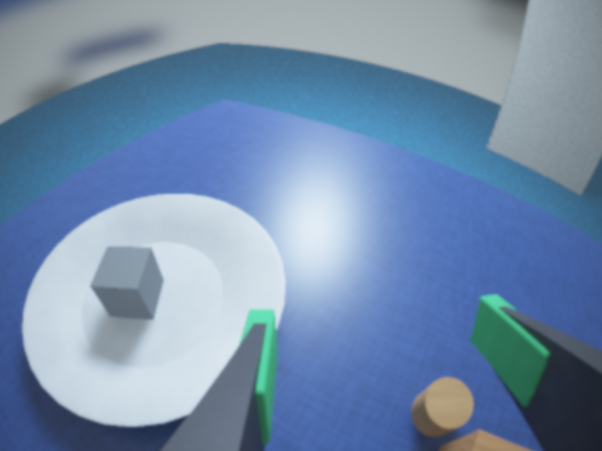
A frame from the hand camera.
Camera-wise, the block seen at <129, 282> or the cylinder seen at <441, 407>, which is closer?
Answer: Pretty sure it's the cylinder.
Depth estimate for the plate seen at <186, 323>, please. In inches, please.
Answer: The depth is 6.9 in.
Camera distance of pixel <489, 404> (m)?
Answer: The depth is 0.144 m.
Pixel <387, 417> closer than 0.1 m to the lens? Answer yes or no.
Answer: no
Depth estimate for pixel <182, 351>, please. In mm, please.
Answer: I'd say 160 mm.
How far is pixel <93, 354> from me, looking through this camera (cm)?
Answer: Approximately 14.7 cm.
